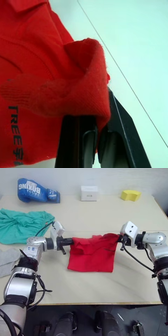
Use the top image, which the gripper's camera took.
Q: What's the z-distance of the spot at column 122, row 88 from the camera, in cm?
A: 20.7 centimeters
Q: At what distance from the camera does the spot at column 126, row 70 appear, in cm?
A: 22.9 centimeters
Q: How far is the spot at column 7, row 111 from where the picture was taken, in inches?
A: 4.1 inches
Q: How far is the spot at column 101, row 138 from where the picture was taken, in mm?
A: 63 millimeters
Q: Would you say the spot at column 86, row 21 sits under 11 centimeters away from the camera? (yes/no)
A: No
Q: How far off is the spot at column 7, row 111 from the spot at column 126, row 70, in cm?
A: 18.4 centimeters
